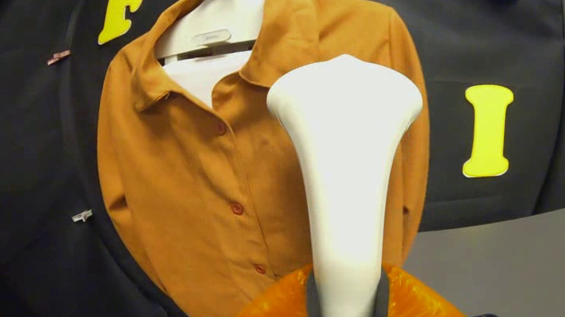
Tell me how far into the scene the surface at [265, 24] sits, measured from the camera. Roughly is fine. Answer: approx. 22 cm
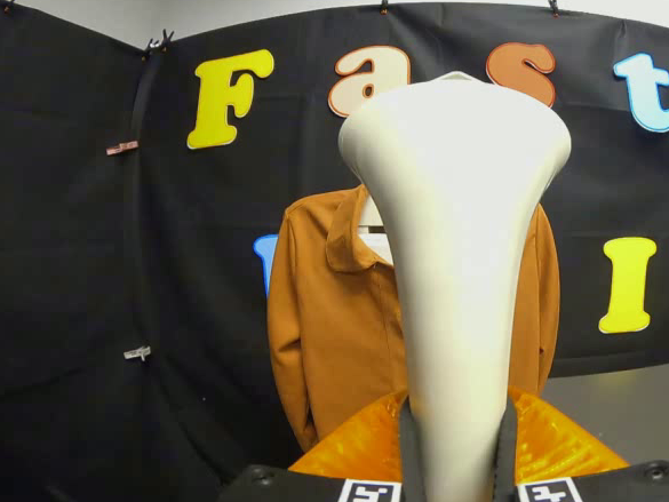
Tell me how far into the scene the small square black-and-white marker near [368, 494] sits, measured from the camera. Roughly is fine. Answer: approx. 7 cm
